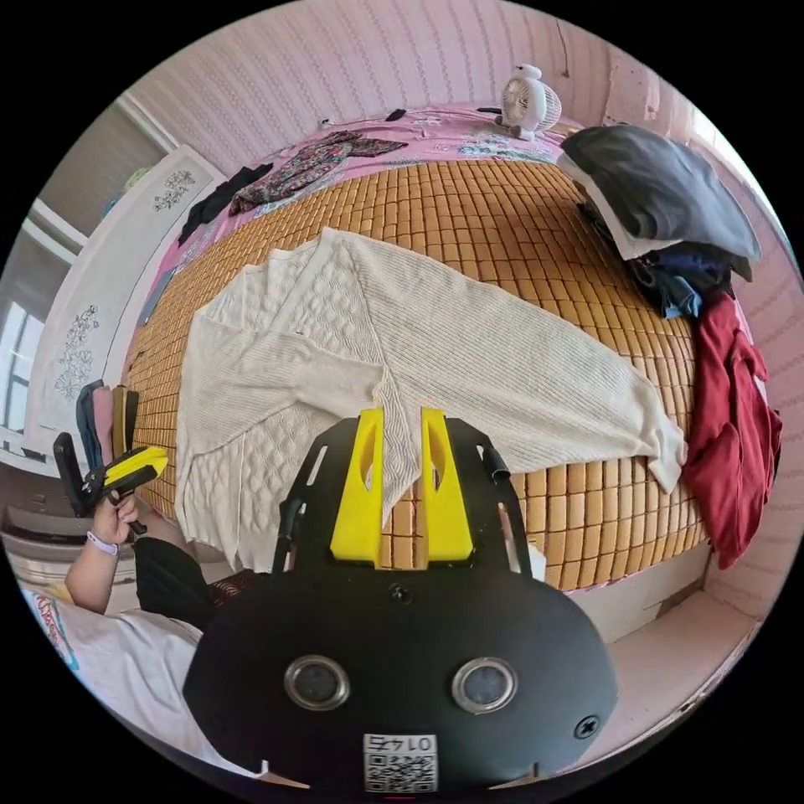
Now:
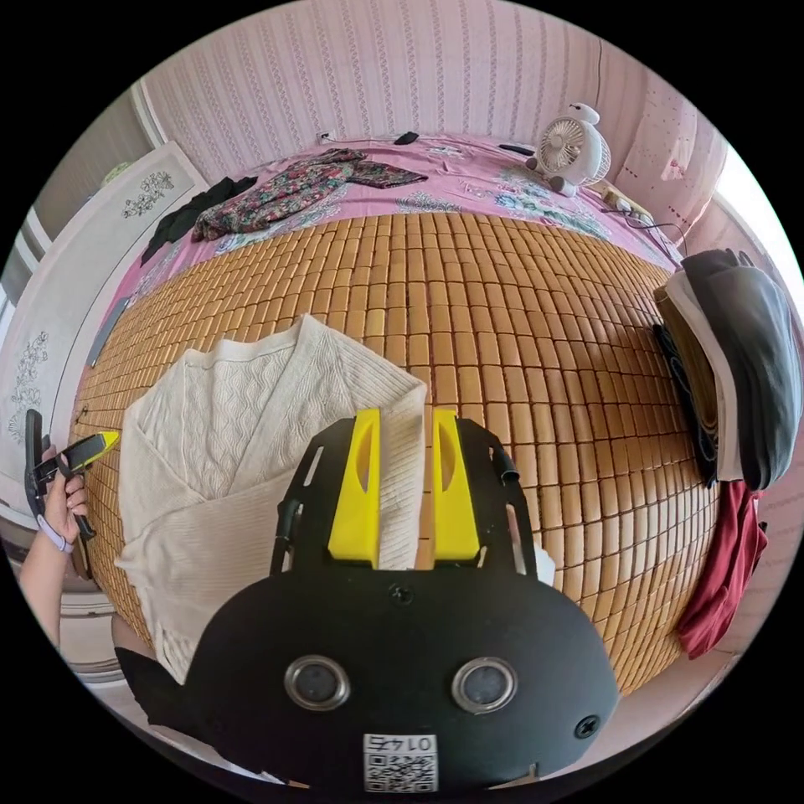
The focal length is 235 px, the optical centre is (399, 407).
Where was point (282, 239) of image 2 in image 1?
[305, 199]
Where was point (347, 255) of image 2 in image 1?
[350, 199]
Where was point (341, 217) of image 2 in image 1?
[345, 179]
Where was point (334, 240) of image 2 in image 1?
[341, 193]
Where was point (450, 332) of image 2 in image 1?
[409, 222]
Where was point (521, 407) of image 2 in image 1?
[451, 247]
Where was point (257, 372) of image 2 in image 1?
[297, 262]
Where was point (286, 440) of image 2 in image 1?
[314, 286]
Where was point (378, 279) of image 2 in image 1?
[369, 207]
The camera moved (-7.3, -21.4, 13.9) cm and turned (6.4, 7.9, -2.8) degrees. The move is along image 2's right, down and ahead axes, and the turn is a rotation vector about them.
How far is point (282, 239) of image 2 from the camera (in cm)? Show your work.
Match in image 1: (305, 199)
Lens distortion: too large to triangulate
Depth ≈ 36.1 cm
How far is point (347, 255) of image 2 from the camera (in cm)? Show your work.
Match in image 1: (350, 199)
Lens distortion: too large to triangulate
Depth ≈ 31.5 cm
